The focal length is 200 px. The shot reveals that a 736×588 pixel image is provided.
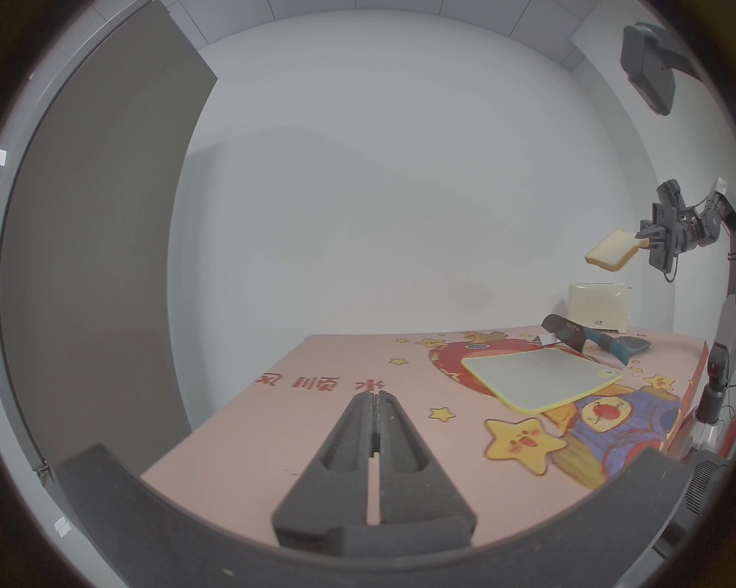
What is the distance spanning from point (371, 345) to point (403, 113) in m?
0.850

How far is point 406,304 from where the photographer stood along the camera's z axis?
61.7cm

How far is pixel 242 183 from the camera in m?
0.611

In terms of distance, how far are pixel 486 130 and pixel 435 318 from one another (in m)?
0.809

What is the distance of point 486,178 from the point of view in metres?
0.612

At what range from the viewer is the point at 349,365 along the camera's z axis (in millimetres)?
361

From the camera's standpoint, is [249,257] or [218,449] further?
[249,257]

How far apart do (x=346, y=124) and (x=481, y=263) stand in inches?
27.89

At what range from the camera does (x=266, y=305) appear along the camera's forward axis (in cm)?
61.5

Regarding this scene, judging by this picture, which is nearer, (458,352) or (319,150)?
(458,352)

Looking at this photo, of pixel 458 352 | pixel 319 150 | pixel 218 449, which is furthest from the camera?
pixel 319 150

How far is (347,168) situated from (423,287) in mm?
477

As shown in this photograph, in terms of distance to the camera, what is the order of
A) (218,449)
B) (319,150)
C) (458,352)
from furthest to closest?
(319,150) → (458,352) → (218,449)

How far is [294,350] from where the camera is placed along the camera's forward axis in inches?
17.41

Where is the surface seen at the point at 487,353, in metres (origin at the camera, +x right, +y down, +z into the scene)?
(0.265, 0.134, 0.394)

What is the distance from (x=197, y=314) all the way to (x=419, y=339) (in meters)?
0.800

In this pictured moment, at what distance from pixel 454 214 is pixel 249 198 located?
0.722 metres

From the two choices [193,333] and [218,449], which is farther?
[193,333]

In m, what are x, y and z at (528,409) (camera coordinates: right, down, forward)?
(0.189, 0.136, 0.173)

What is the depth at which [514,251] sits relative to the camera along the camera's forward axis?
2.023ft

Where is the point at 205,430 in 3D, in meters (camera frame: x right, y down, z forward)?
(-0.167, 0.142, 0.144)

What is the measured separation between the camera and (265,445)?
144mm

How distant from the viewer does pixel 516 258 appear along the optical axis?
24.29 inches
